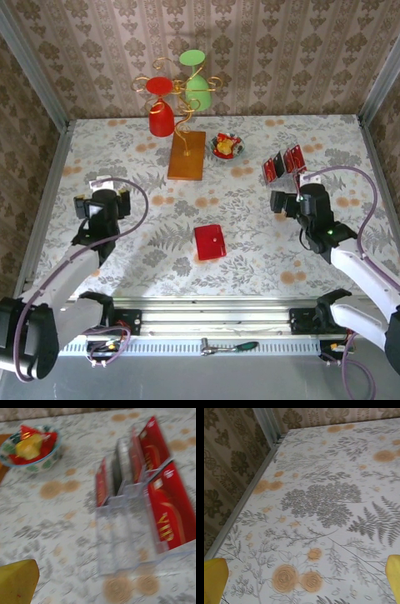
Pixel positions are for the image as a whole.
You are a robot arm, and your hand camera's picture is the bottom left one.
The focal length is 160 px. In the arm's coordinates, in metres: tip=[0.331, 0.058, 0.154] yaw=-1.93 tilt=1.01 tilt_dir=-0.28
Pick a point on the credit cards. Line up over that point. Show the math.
Credit cards: at (172, 510)
Spot straight below the gripper: (130, 589)
Offset right in the picture ≈ 0.051 m
Offset up in the picture ≈ 0.062 m
Picture right, in the arm's axes = (cos(yaw), sin(yaw)) = (cos(-1.93), sin(-1.93)) = (-0.352, -0.936)
Picture up, in the arm's axes = (-sin(yaw), cos(yaw)) = (0.936, -0.352)
Move = offset right × picture right + offset up × picture up = 0.051 × (-0.352, -0.936) + 0.062 × (0.936, -0.352) = (0.040, -0.070) m
Target = tip + move = (0.331, 0.058) + (0.040, -0.070) = (0.371, -0.012) m
Distance to move = √(0.040² + (-0.070)²) = 0.081 m
Lined up already (within 0.02 m)? 0.081 ≥ 0.02, so no
